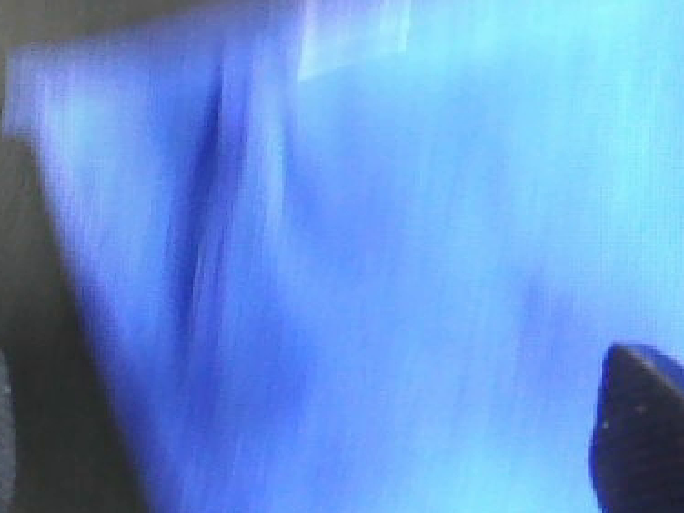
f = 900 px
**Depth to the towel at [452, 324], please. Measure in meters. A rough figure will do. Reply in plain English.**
0.18 m or so.

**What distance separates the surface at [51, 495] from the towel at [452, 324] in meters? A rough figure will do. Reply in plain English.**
My estimate is 0.08 m.

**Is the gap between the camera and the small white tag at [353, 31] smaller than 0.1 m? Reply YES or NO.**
NO

